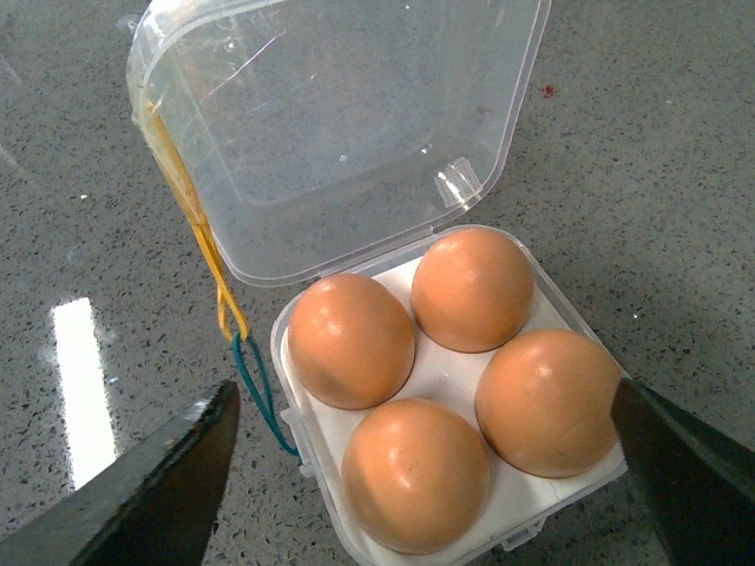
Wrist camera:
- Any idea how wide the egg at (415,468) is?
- Approx. 4cm
